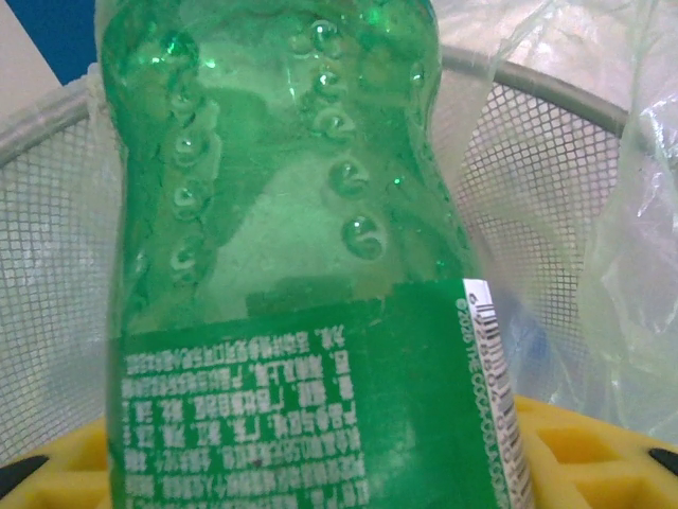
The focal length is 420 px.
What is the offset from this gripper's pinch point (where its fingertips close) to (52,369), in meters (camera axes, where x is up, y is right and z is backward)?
(-0.011, -0.116, -0.071)

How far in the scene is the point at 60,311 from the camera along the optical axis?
0.161 m

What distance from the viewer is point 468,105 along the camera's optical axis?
156 millimetres

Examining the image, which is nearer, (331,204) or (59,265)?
(331,204)

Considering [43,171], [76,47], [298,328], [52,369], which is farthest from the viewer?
[76,47]

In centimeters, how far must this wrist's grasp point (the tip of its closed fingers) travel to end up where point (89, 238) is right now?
12.4

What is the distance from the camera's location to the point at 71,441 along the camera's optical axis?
68 mm

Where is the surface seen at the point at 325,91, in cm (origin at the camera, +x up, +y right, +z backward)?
(2.4, -0.2, -6.1)

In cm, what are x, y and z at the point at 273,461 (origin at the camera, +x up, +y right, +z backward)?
(-2.2, -0.7, -4.4)

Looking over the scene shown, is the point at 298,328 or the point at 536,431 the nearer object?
the point at 298,328

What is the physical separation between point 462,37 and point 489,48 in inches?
0.41

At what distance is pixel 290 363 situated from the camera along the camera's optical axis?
0.047 m

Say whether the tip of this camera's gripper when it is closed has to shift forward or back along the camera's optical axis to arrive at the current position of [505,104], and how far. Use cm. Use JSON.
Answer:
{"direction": "forward", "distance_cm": 5.3}

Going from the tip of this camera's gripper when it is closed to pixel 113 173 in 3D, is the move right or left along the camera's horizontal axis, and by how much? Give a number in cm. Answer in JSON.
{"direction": "left", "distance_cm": 8.4}

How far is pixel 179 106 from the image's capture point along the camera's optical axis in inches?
2.39

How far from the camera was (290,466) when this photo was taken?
44 mm

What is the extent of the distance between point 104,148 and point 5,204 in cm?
3.5

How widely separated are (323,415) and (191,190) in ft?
0.111

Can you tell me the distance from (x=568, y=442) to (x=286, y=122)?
0.229 ft

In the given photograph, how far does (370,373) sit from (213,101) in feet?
0.144

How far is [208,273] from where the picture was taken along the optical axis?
2.01 inches

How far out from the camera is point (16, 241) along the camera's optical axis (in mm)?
140

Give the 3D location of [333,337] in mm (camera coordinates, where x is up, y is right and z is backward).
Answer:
(-9, -1, -47)

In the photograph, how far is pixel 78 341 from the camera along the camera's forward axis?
0.170 metres

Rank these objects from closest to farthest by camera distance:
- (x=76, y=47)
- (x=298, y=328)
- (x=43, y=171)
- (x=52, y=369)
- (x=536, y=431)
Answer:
(x=298, y=328) < (x=536, y=431) < (x=43, y=171) < (x=52, y=369) < (x=76, y=47)

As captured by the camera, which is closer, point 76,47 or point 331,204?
point 331,204
